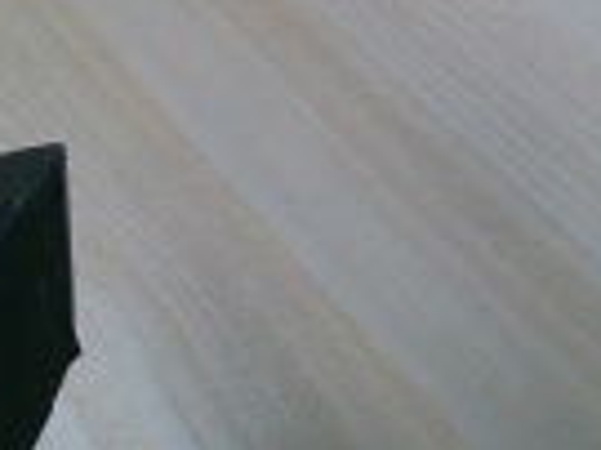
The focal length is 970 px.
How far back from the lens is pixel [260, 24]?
Its depth is about 16.9 centimeters.
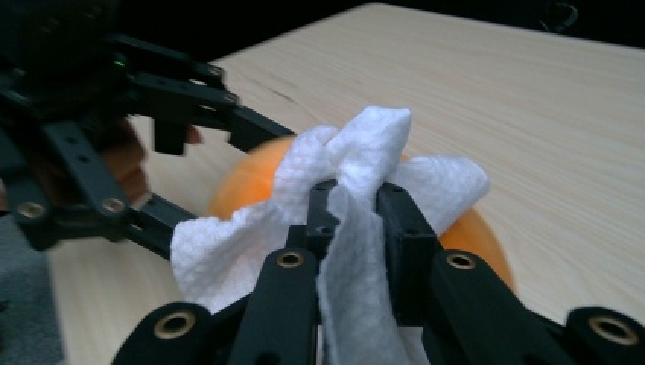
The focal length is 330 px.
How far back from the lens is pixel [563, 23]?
Its depth is about 151.6 centimeters.
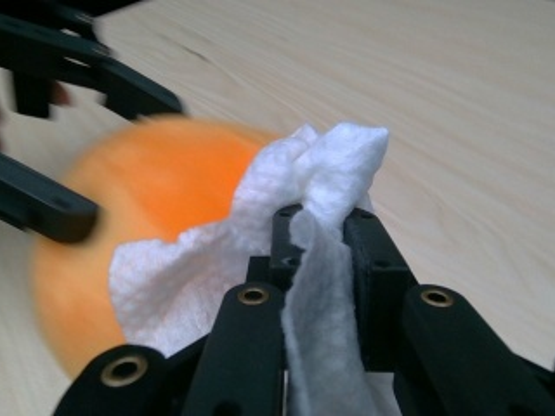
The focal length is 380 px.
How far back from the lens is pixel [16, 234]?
Its depth is about 24.1 centimeters.
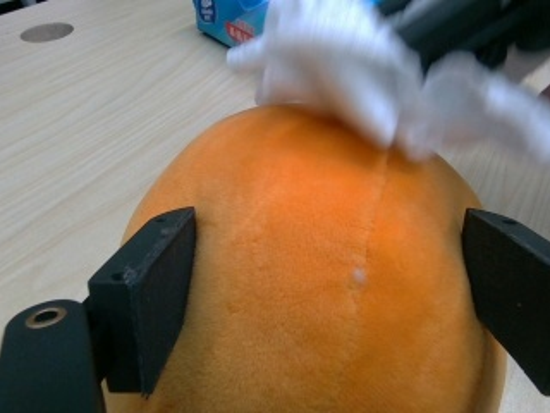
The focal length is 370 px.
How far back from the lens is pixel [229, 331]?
Its depth is about 7.9 centimeters.
